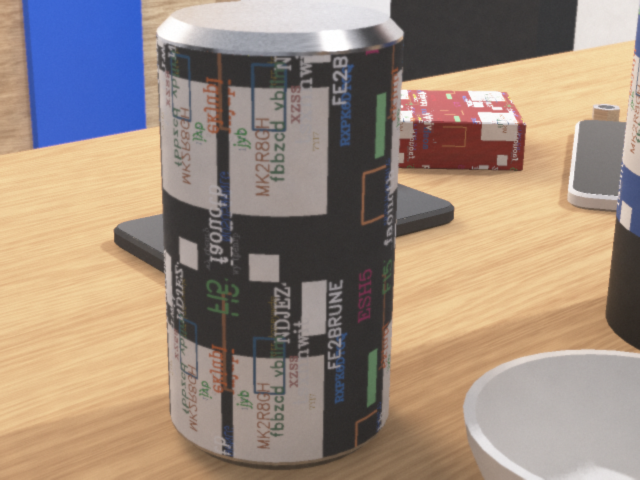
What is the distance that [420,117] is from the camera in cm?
59.6

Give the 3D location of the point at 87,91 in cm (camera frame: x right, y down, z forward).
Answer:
(-57.0, -36.4, 270.4)

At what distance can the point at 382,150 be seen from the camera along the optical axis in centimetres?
28.9

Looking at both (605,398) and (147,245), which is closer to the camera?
(605,398)

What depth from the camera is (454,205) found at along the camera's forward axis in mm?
538

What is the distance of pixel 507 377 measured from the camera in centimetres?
30.4

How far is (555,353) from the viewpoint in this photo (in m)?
0.314

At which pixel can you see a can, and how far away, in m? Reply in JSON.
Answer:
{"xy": [279, 226], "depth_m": 0.280}

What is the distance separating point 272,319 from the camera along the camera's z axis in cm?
28.9

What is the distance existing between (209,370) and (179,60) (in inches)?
3.31

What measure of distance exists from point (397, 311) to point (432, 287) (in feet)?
0.095

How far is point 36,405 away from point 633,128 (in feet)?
0.715

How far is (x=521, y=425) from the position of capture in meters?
0.306

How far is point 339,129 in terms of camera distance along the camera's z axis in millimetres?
276

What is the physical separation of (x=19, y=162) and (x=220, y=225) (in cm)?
34.6

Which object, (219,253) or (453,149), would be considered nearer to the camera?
(219,253)

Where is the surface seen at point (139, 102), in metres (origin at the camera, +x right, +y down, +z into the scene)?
(-0.460, -0.351, 2.814)

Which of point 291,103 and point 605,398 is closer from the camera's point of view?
point 291,103

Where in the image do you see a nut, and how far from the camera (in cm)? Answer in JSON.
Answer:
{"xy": [606, 112], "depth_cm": 70.0}
